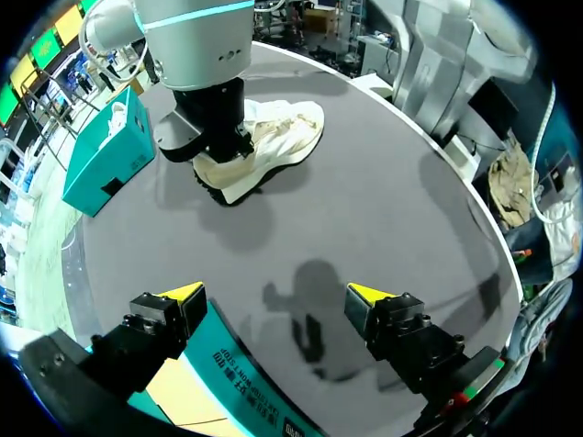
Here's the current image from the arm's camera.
1. what is distance of point (299, 64) to the camera
A. 31.7 cm B. 10.7 cm C. 54.7 cm D. 18.4 cm
C.
2. what is distance of point (234, 343) to the camera
A. 53.3 cm B. 25.1 cm C. 17.2 cm D. 36.6 cm
B.
3. what is distance of point (284, 227) to the camera
A. 33.0 cm B. 66.6 cm
A.
4. what is distance of point (323, 200) to the camera
A. 34.4 cm B. 62.8 cm
A.
5. what is distance of point (146, 246) to the camera
A. 10.0 cm B. 58.8 cm C. 32.5 cm D. 18.0 cm
C.
6. what is distance of point (192, 122) to the camera
A. 17.7 cm B. 78.9 cm C. 29.2 cm D. 48.0 cm
A.
